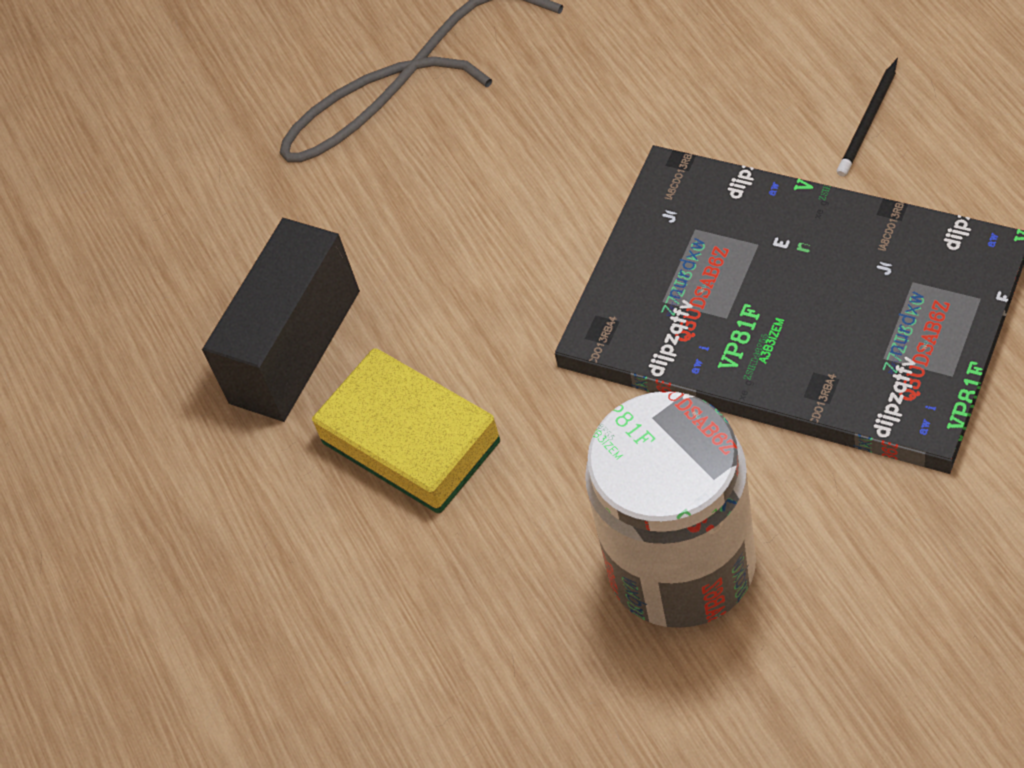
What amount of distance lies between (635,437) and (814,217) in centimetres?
26.5

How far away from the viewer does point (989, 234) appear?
1241 millimetres

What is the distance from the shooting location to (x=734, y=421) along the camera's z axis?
1.22 metres

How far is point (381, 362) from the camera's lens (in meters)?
1.24

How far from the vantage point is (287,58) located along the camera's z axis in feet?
4.69

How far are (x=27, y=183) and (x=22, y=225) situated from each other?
0.120ft

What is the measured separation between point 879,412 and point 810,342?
6.4 cm

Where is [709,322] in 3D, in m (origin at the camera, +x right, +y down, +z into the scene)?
(0.120, -0.037, 1.237)

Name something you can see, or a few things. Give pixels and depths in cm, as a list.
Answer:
- pen (867, 120): 131.4 cm

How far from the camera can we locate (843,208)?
1.27 m

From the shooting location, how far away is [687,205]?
1.29 meters

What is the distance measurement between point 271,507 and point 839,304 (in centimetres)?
36.4

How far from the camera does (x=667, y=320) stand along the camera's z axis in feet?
4.08

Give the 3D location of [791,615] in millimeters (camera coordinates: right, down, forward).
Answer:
(156, 129, 1141)

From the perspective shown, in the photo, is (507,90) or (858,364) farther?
(507,90)

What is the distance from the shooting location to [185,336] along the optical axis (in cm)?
131.2

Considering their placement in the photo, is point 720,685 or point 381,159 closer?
point 720,685
